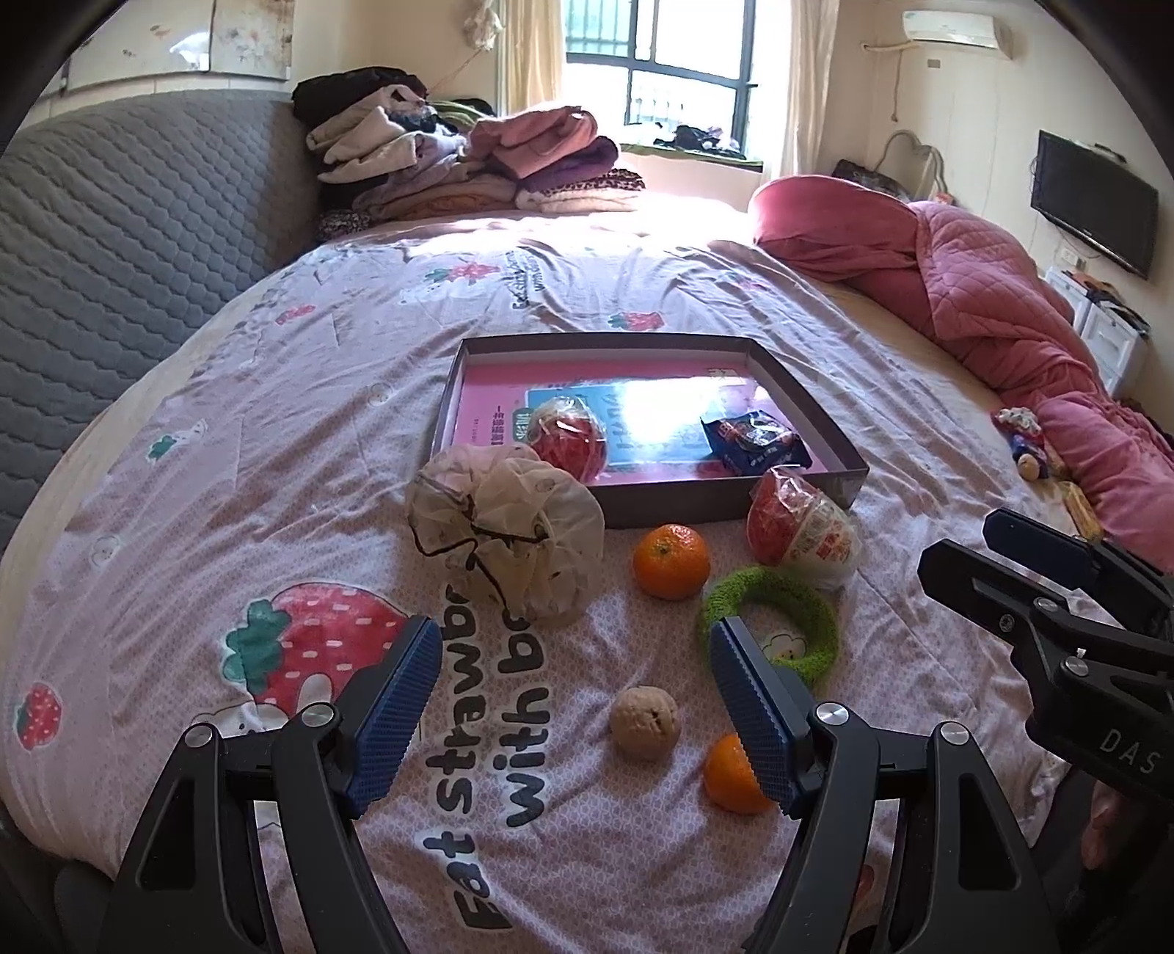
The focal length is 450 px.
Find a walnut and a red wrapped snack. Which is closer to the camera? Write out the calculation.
Walnut: pixel (646, 723), depth ≈ 17.3 cm
Red wrapped snack: pixel (569, 441), depth ≈ 26.3 cm
Depths: 17.3 < 26.3
Closer: walnut
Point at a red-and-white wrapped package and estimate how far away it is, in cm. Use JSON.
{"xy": [804, 533], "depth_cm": 22.1}
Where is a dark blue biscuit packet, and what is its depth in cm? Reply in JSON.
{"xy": [756, 441], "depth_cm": 29.7}
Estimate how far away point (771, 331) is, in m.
0.52
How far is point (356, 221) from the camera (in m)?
1.01
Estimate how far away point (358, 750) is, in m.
0.07
